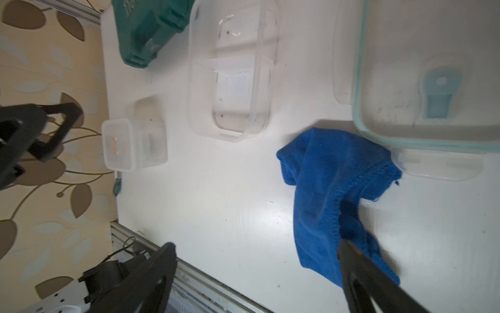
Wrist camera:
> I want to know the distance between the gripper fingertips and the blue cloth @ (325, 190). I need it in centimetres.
12.8 cm
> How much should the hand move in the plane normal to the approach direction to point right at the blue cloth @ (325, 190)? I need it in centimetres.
right: 7.8 cm; down: 3.3 cm
